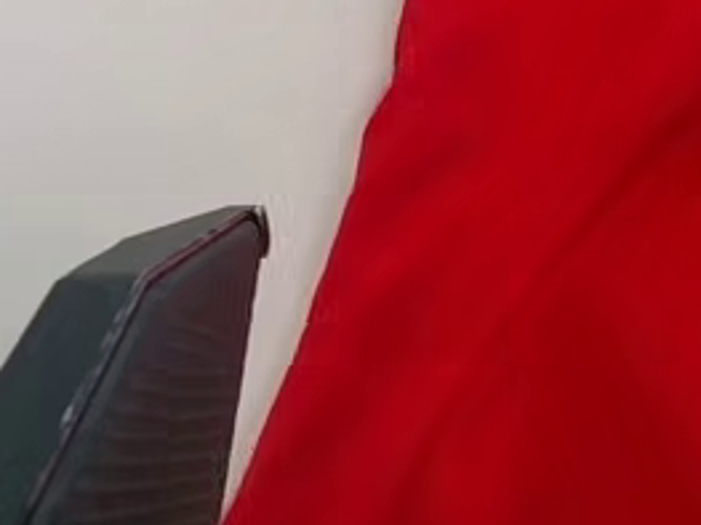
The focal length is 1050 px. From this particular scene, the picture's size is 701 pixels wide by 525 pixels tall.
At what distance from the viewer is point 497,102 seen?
18.0cm

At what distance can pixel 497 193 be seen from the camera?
0.173 meters

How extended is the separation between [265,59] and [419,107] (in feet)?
0.090

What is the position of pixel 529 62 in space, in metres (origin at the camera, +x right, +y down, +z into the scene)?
(0.032, -0.036, 0.183)

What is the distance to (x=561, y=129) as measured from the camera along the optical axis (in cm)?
17.6

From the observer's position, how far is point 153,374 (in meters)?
0.075

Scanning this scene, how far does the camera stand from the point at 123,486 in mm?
71

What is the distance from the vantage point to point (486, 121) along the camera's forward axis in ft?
0.585

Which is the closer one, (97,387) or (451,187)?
(97,387)

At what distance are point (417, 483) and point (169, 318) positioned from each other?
81 mm

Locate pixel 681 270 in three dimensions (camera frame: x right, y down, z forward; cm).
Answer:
(5.2, 0.1, 16.2)

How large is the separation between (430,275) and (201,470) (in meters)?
0.087

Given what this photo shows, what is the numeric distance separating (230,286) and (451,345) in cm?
7.4

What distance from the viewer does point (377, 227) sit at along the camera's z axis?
172 millimetres

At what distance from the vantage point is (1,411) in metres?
0.068

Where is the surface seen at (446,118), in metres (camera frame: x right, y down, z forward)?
(0.016, -0.025, 0.178)

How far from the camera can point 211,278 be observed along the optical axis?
8.8cm

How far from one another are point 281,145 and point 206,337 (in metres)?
0.087

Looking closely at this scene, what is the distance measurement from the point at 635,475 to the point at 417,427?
32 mm
